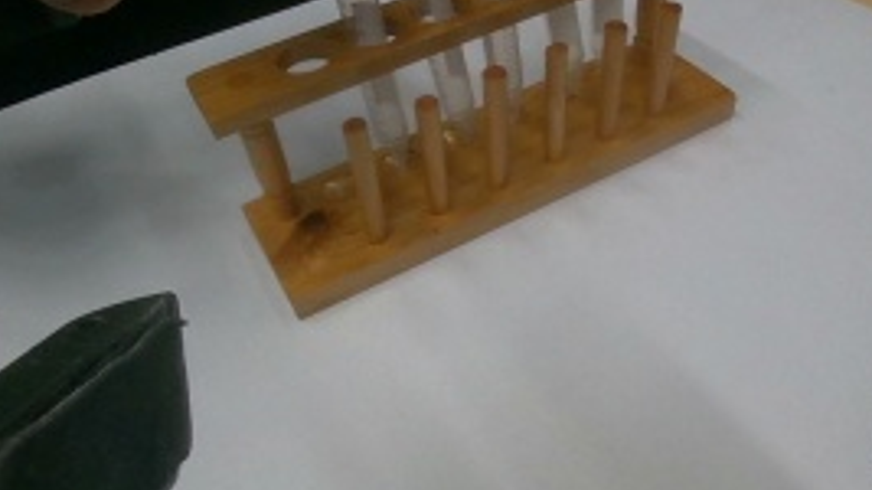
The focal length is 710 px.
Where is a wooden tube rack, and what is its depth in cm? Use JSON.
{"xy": [351, 223], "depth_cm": 31.5}
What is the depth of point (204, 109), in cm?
25.9
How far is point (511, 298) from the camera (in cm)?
29.8
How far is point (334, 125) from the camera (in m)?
0.39
